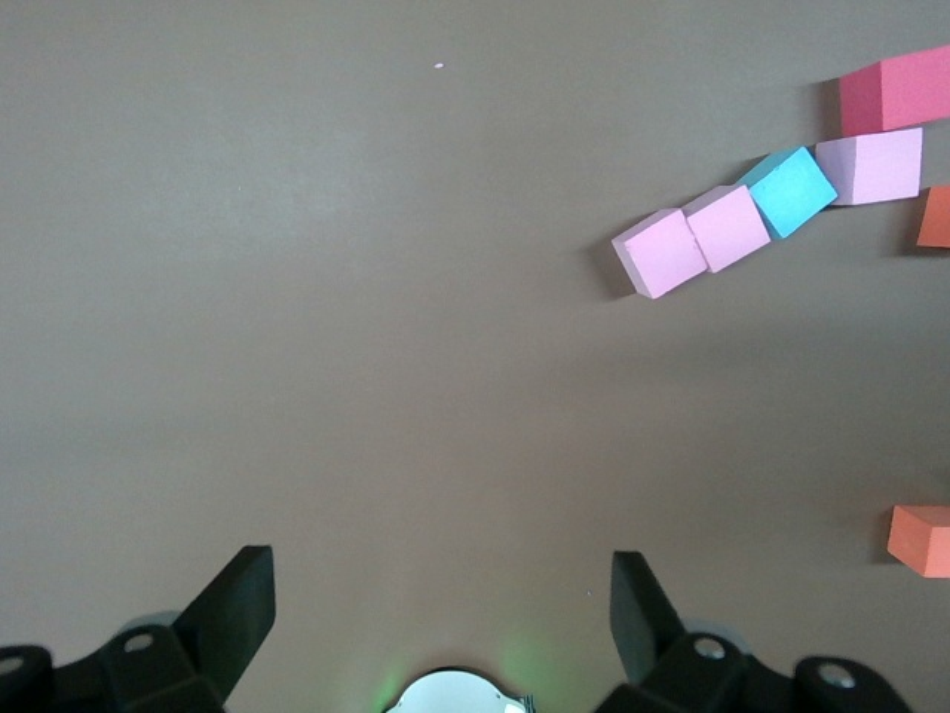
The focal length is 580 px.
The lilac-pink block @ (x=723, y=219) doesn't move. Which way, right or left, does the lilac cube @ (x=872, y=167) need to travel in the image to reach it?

Left

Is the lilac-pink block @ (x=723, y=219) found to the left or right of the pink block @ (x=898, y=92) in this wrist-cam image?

Left

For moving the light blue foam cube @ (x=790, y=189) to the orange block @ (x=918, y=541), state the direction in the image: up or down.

Down

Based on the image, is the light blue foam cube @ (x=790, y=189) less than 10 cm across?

Yes

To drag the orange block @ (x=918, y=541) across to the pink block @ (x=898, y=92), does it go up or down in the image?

Up

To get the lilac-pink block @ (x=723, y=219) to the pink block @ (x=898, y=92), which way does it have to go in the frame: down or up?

Up

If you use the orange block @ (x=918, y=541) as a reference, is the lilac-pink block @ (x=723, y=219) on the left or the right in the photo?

Left

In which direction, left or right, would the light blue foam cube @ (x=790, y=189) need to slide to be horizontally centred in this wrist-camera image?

Left

